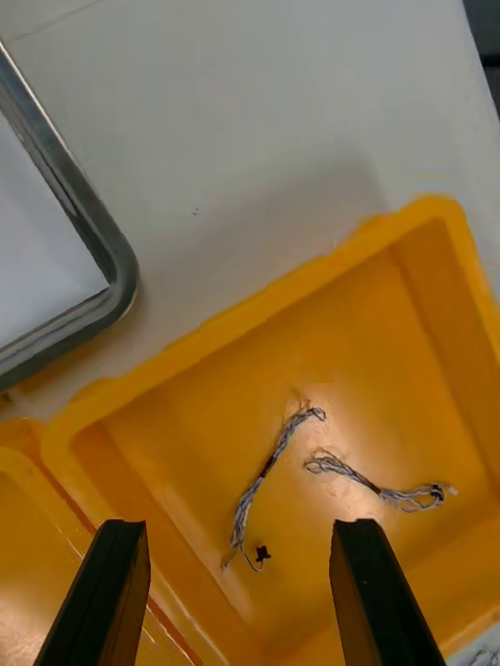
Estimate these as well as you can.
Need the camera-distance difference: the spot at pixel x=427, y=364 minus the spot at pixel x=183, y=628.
3.2 inches
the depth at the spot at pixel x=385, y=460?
14.4 inches
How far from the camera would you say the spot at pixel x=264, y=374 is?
12.9 inches
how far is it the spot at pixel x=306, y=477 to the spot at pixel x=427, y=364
5.6 inches
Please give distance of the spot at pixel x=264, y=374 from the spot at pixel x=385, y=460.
5.6 inches
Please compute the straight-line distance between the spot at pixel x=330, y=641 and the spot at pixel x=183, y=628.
6.9 inches
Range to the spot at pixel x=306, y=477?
13.8 inches
